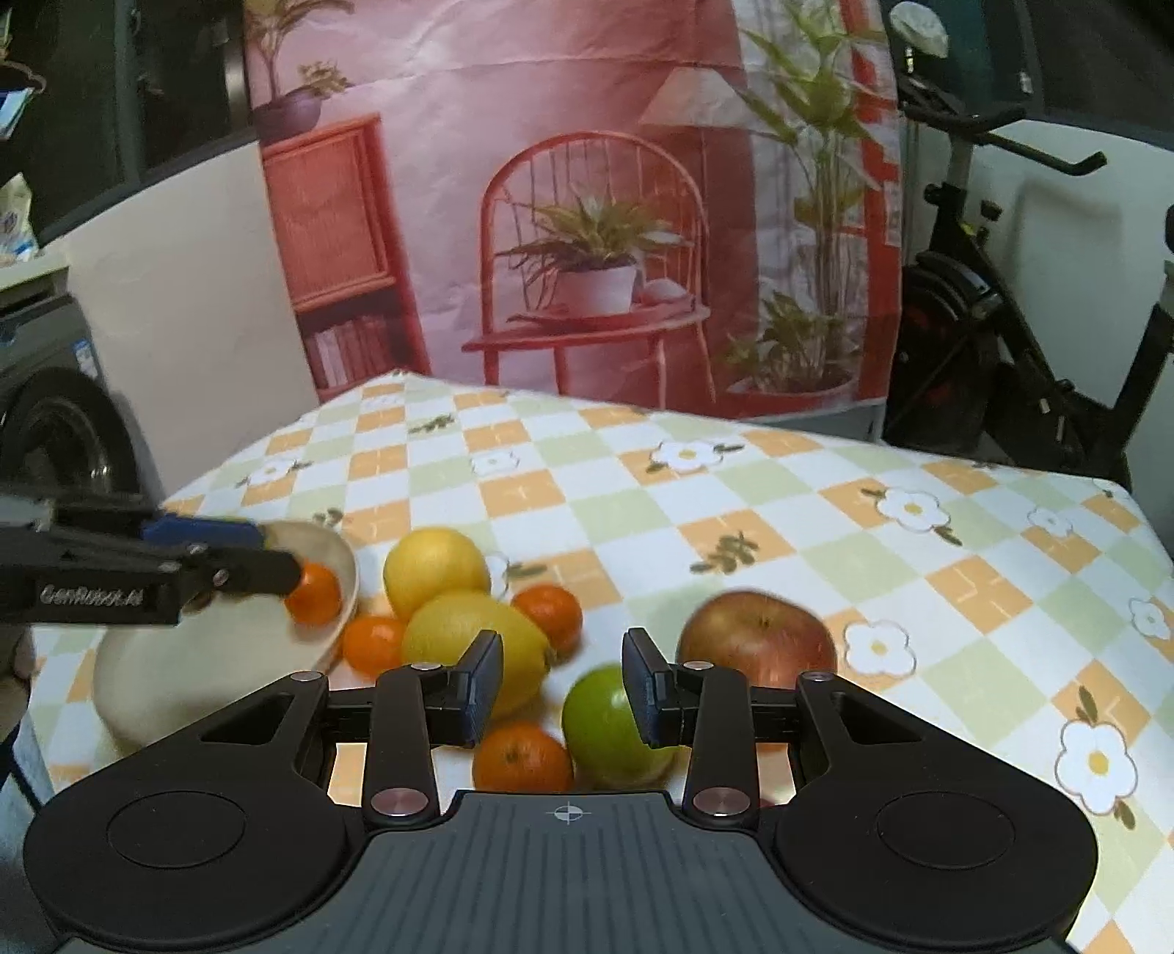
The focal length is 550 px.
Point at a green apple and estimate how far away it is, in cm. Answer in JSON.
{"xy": [605, 746], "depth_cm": 18.3}
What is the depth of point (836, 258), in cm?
95.5
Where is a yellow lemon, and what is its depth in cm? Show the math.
Location: (434, 561)
Edge pixels: (384, 584), (479, 551)
Size in pixels = √((479 - 384)² + (584 - 551)²) = 101 px
Actual size ≈ 5.2 cm
Depth = focal length · actual size / size in pixels = 550 · 5.2 / 101 = 28.3 cm
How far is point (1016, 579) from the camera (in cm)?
25.0
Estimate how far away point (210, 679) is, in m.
0.26
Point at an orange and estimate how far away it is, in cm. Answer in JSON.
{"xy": [515, 756], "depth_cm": 18.6}
